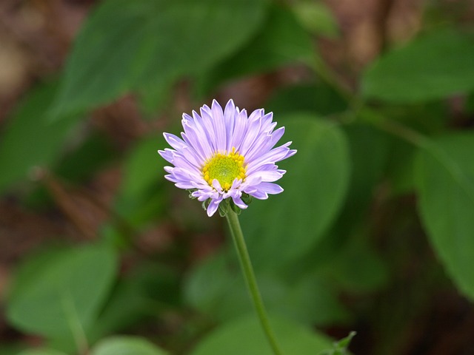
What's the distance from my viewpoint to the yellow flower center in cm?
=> 27.2
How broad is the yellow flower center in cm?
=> 1.2
